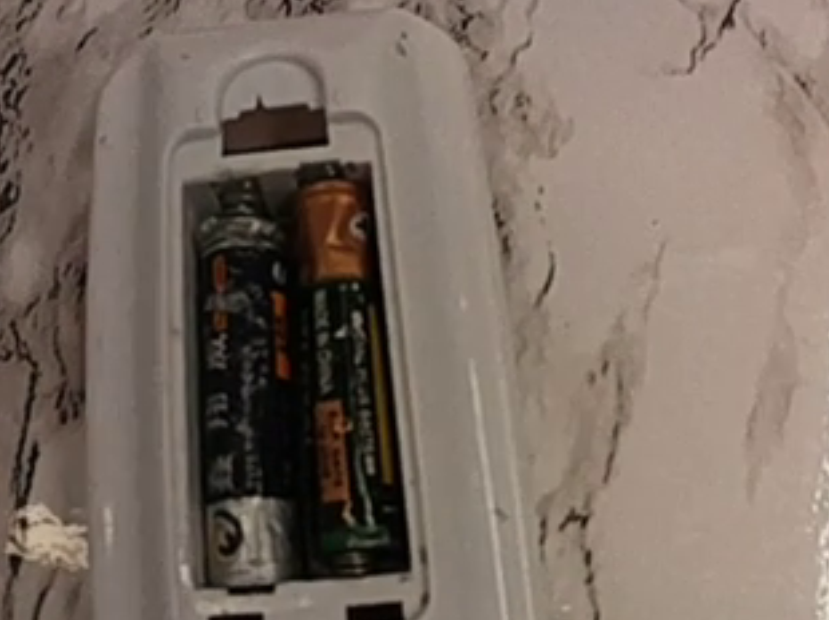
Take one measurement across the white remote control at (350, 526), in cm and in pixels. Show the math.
Real size ≈ 4.4 cm
Edges: (100, 553), (525, 508)
Size in the image = √((525 − 100)² + (553 − 508)²) = 427 px
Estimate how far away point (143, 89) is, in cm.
10.5
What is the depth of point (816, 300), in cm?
11.6
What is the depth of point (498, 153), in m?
0.123
